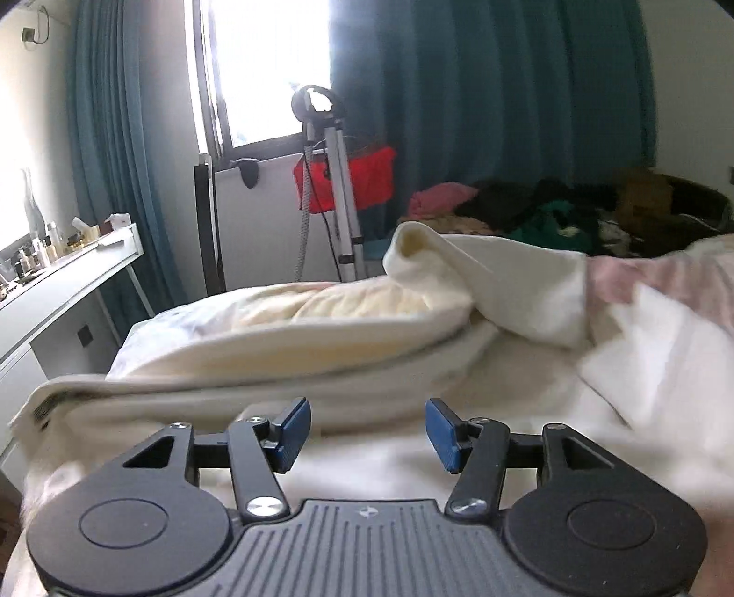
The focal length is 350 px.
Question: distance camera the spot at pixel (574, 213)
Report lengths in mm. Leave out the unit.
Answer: 1106

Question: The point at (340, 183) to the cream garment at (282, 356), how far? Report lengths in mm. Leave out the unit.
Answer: 793

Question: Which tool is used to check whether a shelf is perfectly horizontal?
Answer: A spirit level

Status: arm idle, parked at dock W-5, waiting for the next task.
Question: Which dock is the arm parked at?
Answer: The arm is parked at dock W-5.

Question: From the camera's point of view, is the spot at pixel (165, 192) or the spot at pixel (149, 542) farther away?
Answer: spot at pixel (165, 192)

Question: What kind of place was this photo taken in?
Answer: It looks like a bedroom.

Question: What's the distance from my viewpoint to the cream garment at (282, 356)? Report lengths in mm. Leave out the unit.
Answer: 307

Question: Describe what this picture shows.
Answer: A black two-fingered gripper is in front of a cream garment on a bed, with a white table, curtains and a pile of clothes in the background.

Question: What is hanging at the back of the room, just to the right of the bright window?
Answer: A blue curtain

